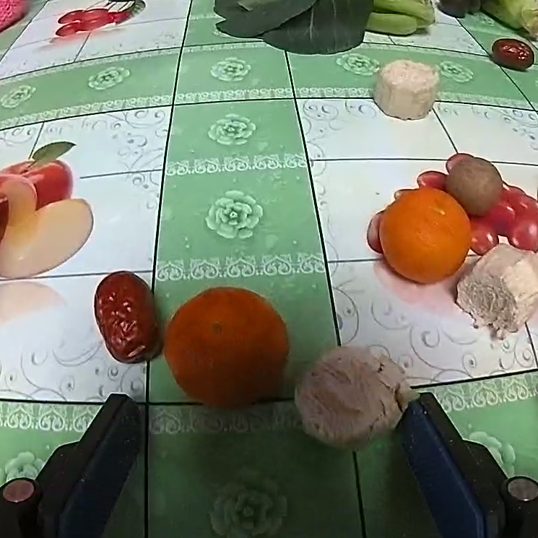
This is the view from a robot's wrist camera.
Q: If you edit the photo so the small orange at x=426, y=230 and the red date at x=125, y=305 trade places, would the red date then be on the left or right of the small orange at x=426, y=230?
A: right
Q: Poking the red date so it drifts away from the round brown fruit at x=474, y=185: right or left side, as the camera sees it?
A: right
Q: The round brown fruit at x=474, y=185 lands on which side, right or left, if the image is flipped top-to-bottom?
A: right
